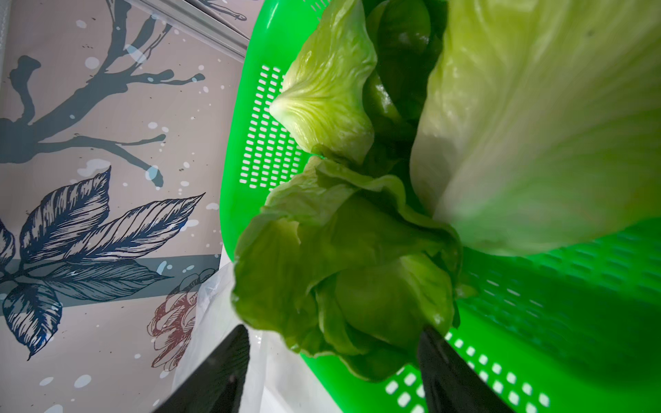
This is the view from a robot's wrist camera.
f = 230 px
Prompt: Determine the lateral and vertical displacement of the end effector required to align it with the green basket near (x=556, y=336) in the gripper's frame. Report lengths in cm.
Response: The gripper should go 13.2 centimeters right and 3.8 centimeters down.

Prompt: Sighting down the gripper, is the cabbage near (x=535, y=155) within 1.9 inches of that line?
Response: no

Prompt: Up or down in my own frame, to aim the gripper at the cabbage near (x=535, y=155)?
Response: In the gripper frame, pointing straight at the cabbage near (x=535, y=155) requires the gripper to move up.

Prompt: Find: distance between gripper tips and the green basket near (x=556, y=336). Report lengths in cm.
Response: The gap is 14.0 centimeters.

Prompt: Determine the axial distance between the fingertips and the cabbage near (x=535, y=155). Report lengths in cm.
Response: Still 1.0 centimeters.

